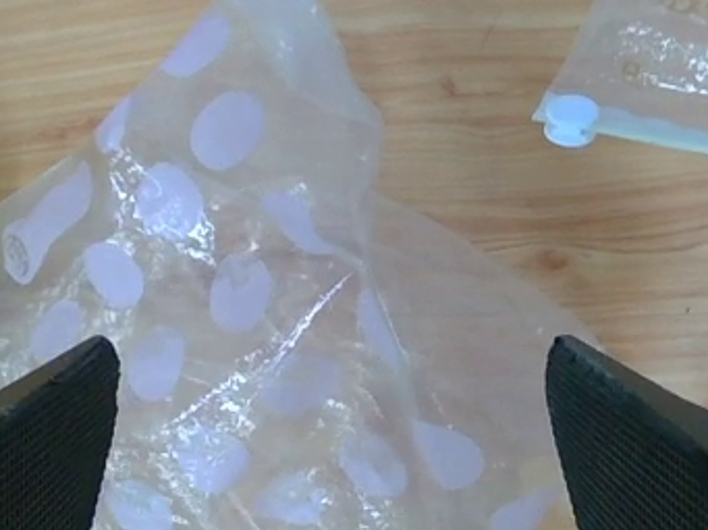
Q: Figure out whether the surface at (507, 269) or the surface at (580, 69) is nearer the camera.
A: the surface at (580, 69)
Q: Where along the depth axis is the surface at (333, 127), counting from the camera?
A: 0.24 meters
Q: Roughly how far is the surface at (507, 269) from the surface at (536, 306) in the actual scene?
A: 0.02 meters
Q: Find the distance between the surface at (192, 163) and the camera.
A: 0.25 meters
Q: The surface at (154, 454) and the surface at (192, 163): distance?
A: 0.11 meters
